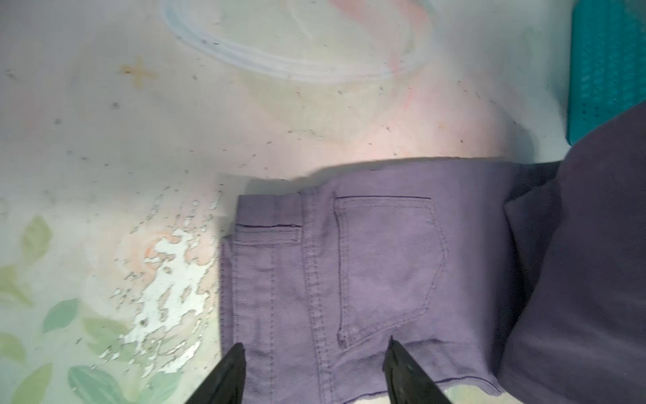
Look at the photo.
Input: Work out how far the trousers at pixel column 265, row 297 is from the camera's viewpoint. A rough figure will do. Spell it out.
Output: Eighteen centimetres.
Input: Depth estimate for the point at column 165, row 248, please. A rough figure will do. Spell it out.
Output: Eighteen centimetres.
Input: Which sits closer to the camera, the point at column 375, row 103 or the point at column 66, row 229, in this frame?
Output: The point at column 66, row 229.
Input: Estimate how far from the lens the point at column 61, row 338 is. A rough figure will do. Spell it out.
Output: Sixteen centimetres.
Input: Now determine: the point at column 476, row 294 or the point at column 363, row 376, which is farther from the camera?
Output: The point at column 476, row 294.
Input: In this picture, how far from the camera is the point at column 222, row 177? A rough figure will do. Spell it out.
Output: Nineteen centimetres.
